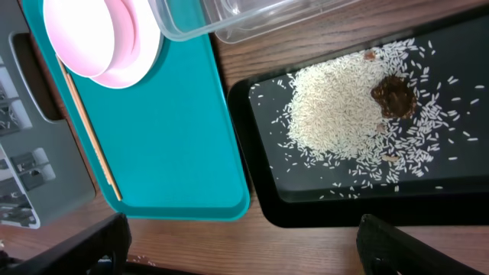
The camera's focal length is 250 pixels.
<question>Hey, is the big teal serving tray at pixel (160, 119) within 20 centimeters of your fingertips right now?</question>
<answer>No.</answer>
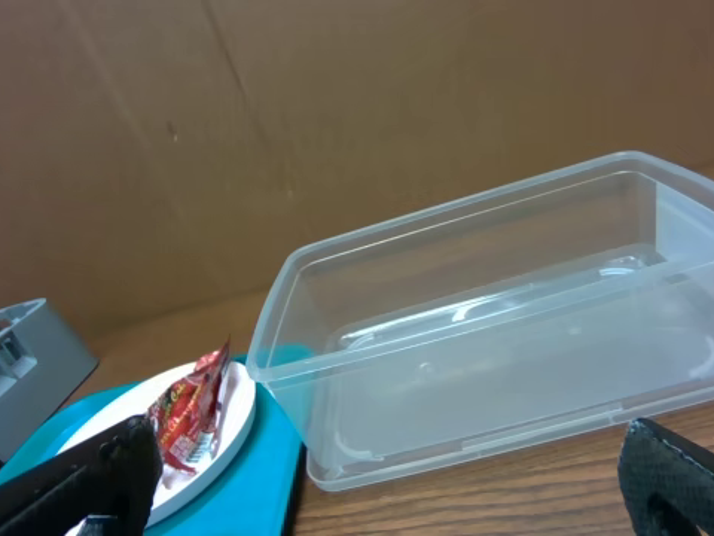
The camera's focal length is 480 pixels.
<question>Hey, is the red snack wrapper at pixel (185, 410) within 22 centimeters of your fingertips right now?</question>
<answer>No.</answer>
